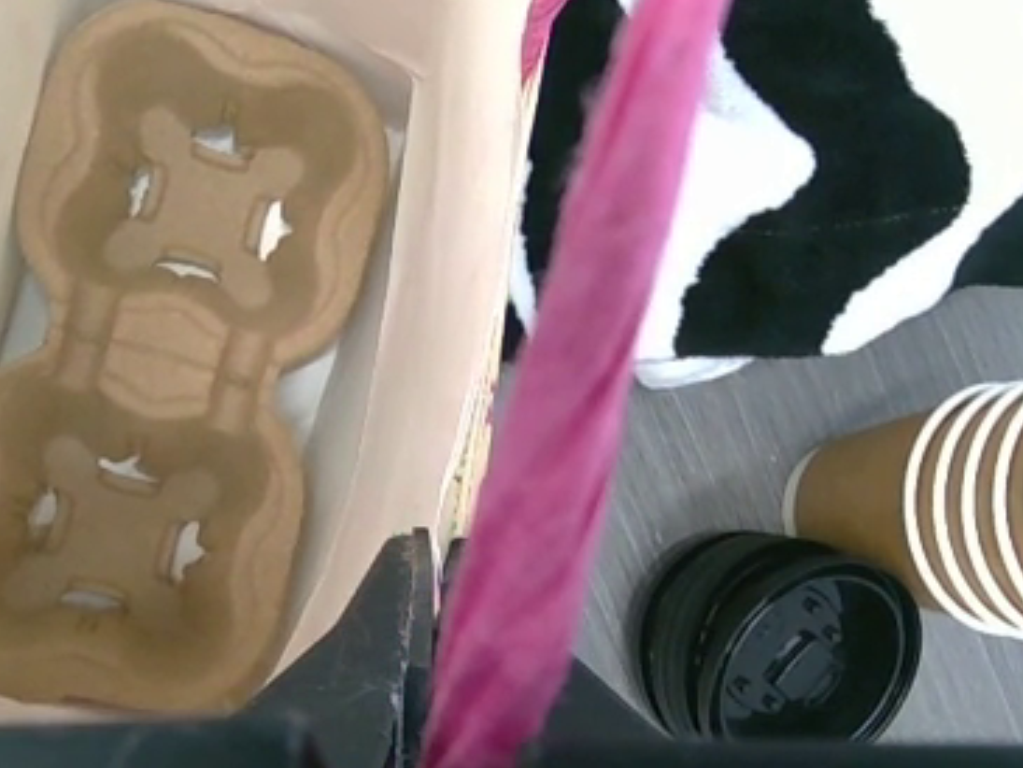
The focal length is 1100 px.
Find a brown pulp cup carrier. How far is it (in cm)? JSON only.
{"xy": [107, 522], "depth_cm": 30.8}
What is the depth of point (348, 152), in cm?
32.3
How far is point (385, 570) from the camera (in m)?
0.129
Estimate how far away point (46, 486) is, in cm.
30.7
